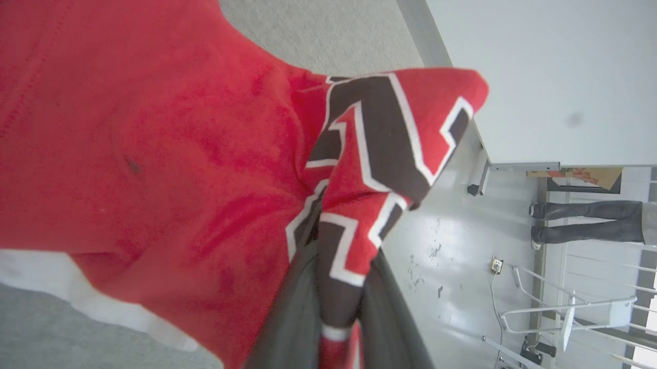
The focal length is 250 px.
### For the surface at (584, 249) and the surface at (577, 165), which is farther from the camera?
the surface at (584, 249)

### please estimate depth for the surface at (212, 91)
(Unit: cm)
around 11.2 cm

### Compare the surface at (551, 117) with the surface at (261, 160): which one is closer to the camera?
the surface at (261, 160)

### Pick the farther one: the surface at (506, 114) or the surface at (592, 27).
the surface at (506, 114)

